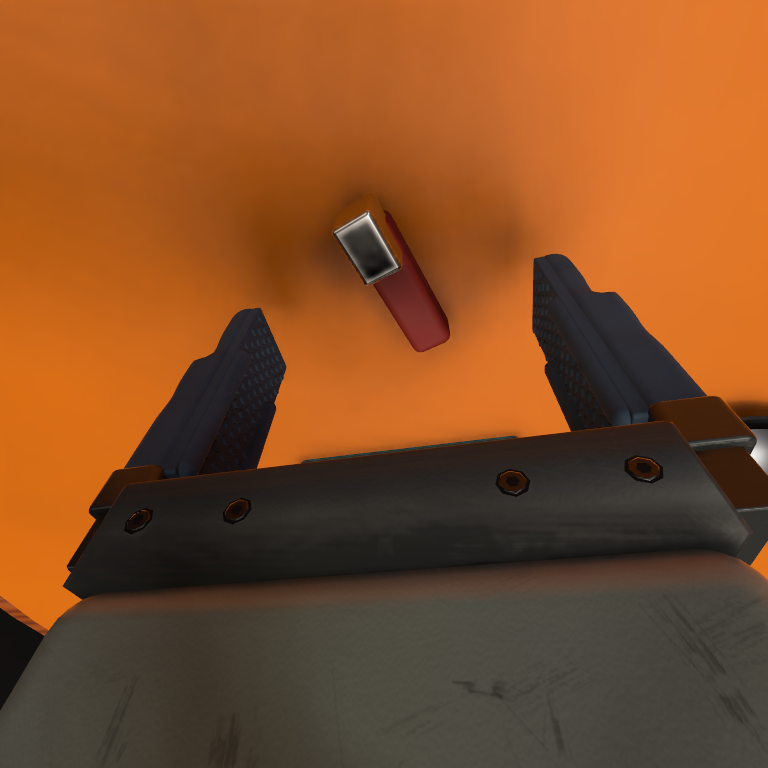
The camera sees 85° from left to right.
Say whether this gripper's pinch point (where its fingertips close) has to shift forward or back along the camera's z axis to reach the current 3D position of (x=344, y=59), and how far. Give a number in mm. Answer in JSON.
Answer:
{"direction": "back", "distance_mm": 22}

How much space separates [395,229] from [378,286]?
0.022 m

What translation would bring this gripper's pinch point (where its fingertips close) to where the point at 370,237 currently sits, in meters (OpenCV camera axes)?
(-0.009, -0.025, -0.012)

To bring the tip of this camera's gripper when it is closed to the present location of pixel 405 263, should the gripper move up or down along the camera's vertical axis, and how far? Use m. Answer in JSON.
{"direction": "up", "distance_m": 0.022}

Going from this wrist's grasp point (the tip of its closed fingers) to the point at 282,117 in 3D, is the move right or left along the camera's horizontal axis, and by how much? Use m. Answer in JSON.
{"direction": "left", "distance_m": 0.039}

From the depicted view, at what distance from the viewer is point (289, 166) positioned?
0.150 meters

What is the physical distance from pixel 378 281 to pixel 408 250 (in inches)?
0.68

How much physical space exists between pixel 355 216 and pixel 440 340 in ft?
0.213

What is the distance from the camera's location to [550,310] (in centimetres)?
11.4

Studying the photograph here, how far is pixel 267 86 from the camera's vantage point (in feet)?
0.442

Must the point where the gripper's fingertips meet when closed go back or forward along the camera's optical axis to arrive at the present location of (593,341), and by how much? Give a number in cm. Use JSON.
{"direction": "back", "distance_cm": 5.5}

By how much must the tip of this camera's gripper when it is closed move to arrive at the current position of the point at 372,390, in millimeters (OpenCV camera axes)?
(-11, 28, 64)

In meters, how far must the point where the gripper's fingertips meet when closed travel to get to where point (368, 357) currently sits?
0.054

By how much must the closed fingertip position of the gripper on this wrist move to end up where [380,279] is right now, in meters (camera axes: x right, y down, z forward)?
(-0.006, -0.014, -0.001)

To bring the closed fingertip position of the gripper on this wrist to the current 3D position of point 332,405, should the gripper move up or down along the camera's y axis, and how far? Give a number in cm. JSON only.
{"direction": "down", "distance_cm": 3.6}

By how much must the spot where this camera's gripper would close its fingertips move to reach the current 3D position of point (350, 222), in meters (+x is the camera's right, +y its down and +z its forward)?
(-0.016, -0.029, -0.014)

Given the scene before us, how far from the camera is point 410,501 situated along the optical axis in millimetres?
61

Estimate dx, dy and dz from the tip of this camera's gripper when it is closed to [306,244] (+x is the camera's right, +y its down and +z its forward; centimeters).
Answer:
(-3.6, -3.2, 1.6)

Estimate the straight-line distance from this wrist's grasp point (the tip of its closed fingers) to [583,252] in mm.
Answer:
82

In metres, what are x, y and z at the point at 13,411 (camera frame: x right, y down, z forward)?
(-0.208, 0.015, 0.233)
